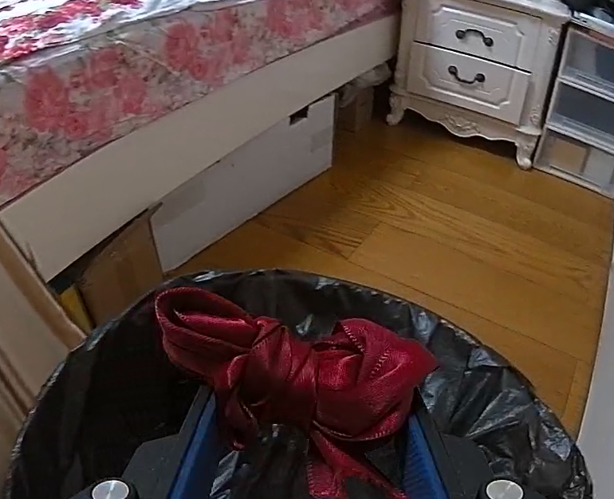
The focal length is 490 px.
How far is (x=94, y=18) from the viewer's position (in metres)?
0.671

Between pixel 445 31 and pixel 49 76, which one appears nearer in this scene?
pixel 49 76

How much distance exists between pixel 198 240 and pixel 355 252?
373mm

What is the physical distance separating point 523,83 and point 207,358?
154.5 centimetres

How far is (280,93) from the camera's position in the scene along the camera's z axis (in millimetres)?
1134

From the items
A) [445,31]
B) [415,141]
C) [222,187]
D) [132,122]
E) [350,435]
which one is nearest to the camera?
[350,435]

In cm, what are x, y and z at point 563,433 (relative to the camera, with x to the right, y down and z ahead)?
(12.4, 8.7, 20.2)

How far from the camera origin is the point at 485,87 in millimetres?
1446

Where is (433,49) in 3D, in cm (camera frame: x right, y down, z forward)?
(40.6, -65.4, 146.8)

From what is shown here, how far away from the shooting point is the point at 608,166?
1389 mm

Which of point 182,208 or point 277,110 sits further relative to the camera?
point 277,110

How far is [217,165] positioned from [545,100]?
1059 mm

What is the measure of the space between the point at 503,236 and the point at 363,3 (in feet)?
2.477

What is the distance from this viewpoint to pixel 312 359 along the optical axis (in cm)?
11.2

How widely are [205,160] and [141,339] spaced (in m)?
0.779

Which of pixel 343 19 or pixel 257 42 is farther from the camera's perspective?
pixel 343 19

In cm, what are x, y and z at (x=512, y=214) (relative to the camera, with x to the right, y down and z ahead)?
(58.7, -10.7, 132.6)

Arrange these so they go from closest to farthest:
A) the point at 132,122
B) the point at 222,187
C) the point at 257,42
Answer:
1. the point at 132,122
2. the point at 257,42
3. the point at 222,187

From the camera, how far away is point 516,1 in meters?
1.244

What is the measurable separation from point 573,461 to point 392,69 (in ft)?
5.309

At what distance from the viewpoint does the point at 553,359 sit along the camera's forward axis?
0.928 metres

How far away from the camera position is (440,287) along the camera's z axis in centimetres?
109.3

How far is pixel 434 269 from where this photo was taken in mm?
1140
